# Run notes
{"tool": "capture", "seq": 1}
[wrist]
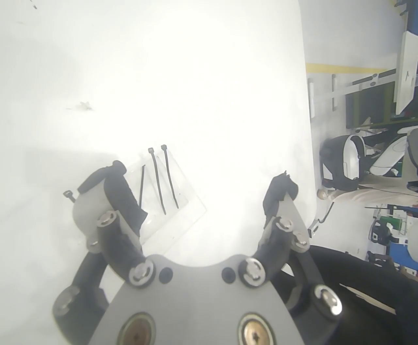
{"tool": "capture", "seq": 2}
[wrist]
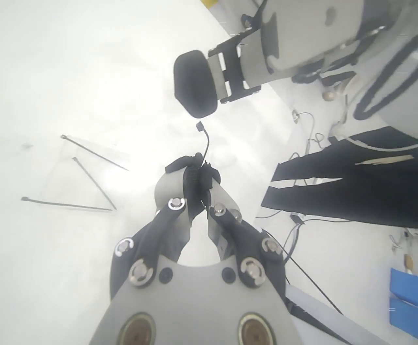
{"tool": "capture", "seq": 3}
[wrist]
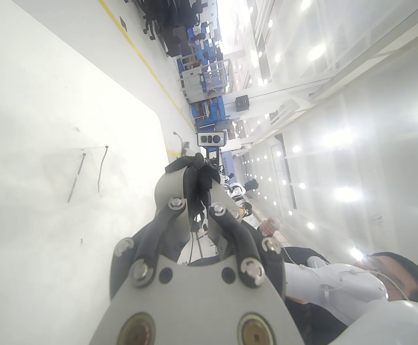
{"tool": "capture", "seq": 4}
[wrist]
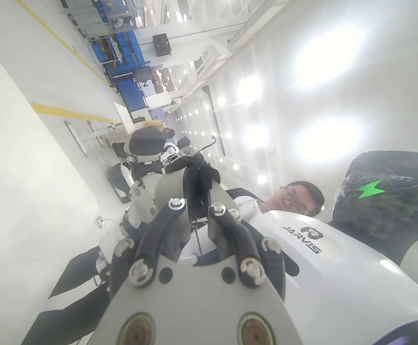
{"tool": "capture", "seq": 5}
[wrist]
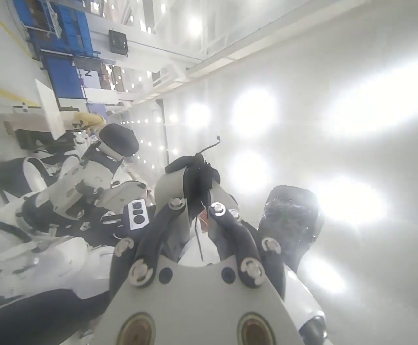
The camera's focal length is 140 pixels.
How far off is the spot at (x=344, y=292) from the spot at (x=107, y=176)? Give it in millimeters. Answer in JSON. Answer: {"value_mm": 5265}
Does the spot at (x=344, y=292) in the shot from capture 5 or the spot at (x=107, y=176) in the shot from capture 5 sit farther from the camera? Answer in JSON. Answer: {"value": "spot at (x=344, y=292) in the shot from capture 5"}
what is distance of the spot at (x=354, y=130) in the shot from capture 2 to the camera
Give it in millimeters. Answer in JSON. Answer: {"value_mm": 2119}
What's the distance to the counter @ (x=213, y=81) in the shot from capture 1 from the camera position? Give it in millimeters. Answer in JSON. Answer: {"value_mm": 228}
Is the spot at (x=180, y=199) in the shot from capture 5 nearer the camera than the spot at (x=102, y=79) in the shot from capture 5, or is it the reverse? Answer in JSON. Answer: {"value": "spot at (x=180, y=199) in the shot from capture 5"}
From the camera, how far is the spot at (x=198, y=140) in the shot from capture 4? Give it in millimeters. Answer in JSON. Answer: {"value_mm": 6956}
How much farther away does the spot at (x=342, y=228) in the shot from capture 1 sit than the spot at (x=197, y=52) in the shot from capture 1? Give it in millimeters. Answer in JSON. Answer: {"value_mm": 2413}
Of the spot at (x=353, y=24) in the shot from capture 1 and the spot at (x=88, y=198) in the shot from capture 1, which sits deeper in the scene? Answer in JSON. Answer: {"value": "spot at (x=353, y=24) in the shot from capture 1"}
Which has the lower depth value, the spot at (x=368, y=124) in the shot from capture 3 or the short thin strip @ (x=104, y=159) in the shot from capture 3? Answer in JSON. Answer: {"value": "short thin strip @ (x=104, y=159) in the shot from capture 3"}
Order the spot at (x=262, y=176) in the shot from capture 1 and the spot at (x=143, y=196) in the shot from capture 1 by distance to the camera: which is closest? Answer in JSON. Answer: {"value": "spot at (x=143, y=196) in the shot from capture 1"}
